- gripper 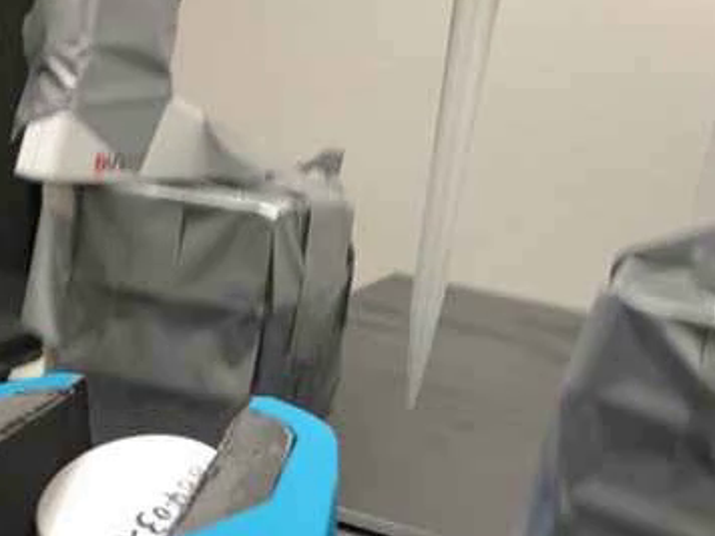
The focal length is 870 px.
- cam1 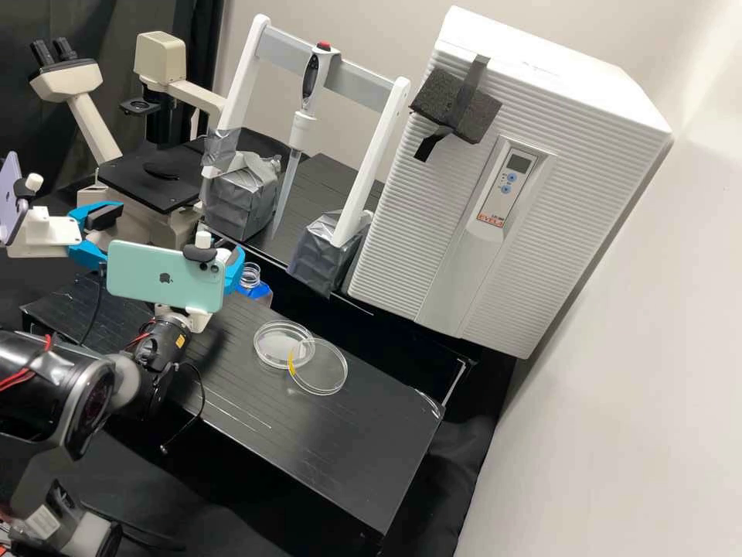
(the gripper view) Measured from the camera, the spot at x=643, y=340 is 10.3 in away.
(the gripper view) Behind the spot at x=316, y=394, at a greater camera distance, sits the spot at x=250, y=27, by 19.5 in.
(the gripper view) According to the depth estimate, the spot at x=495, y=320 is 28.4 in from the camera.
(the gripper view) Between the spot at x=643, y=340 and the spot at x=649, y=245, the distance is 2.6 in.
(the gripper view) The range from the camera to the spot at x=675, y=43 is 29.2 in.
